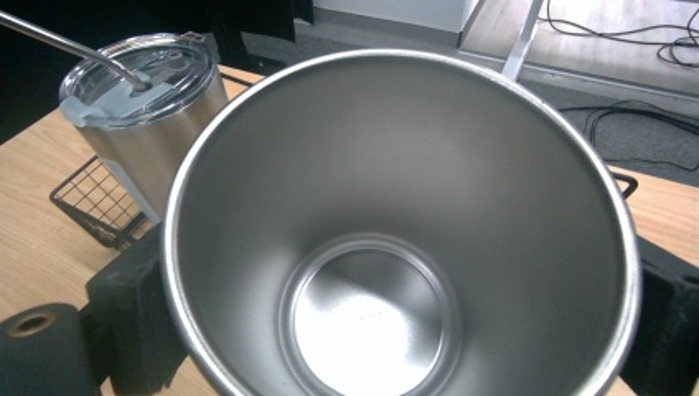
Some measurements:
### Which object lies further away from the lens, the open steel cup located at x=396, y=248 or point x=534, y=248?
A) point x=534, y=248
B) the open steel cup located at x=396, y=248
B

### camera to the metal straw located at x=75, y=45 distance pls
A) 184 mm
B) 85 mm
A

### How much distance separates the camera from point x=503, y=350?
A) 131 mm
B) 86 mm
B

